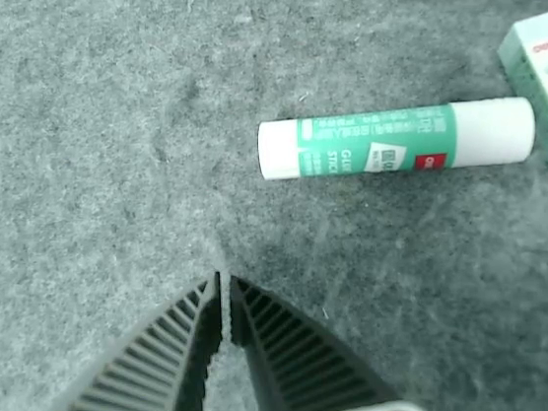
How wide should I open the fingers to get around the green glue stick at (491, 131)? Roughly 18 millimetres.
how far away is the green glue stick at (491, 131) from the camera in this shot Roughly 129 millimetres from the viewpoint.
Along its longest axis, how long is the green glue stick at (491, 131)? Around 80 millimetres, longest side.
